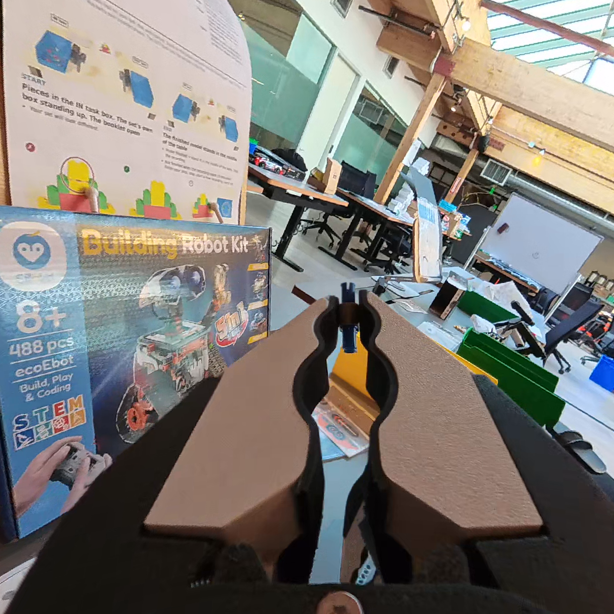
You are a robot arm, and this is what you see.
the yellow bin @ (352, 367) to the blue robot kit box @ (99, 354) straight line: 46.6 cm
depth of the blue robot kit box @ (99, 354): 33.2 cm
depth of the yellow bin @ (352, 367): 72.1 cm
